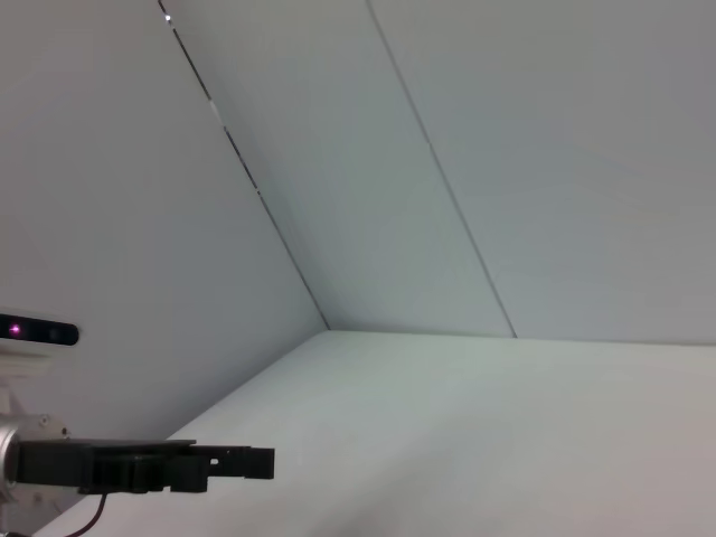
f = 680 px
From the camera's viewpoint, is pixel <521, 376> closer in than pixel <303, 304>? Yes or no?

Yes

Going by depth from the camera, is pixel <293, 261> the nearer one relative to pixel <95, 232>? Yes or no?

No

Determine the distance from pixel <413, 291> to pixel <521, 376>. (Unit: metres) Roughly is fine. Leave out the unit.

0.21

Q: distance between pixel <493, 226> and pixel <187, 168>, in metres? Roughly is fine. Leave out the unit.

0.48

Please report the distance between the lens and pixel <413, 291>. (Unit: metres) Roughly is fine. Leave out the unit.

0.78

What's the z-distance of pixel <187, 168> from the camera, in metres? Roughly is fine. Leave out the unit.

0.92

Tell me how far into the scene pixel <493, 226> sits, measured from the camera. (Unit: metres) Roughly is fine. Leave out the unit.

0.61

